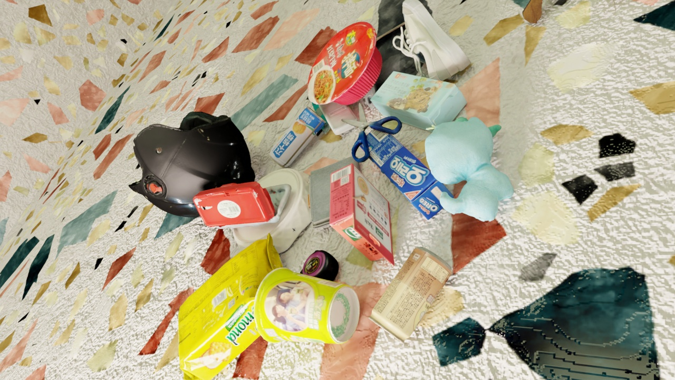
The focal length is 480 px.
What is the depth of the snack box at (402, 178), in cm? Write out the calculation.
Opposite edges: (357, 139), (441, 208)
Real size across the view ≈ 17.5 cm
Size in pixels = √((441 − 357)² + (208 − 139)²) = 109 px
Distance from the camera = focal length × real size / size in pixels = 480 × 17.5 / 109 = 77.1 cm
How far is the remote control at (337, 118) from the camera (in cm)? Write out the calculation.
Opposite edges: (332, 102), (347, 132)
Real size across the view ≈ 7.0 cm
Size in pixels = √((347 − 332)² + (132 − 102)²) = 34 px
Distance from the camera = focal length × real size / size in pixels = 480 × 7.0 / 34 = 98.8 cm
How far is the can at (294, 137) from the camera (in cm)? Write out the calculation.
Opposite edges: (317, 114), (278, 164)
Real size across the view ≈ 13.5 cm
Size in pixels = √((317 − 278)² + (164 − 114)²) = 63 px
Distance from the camera = focal length × real size / size in pixels = 480 × 13.5 / 63 = 102.9 cm
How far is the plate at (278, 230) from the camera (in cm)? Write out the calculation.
Opposite edges: (280, 169), (280, 253)
Real size across the view ≈ 16.6 cm
Size in pixels = 253 − 169 = 84 px
Distance from the camera = focal length × real size / size in pixels = 480 × 16.6 / 84 = 94.9 cm
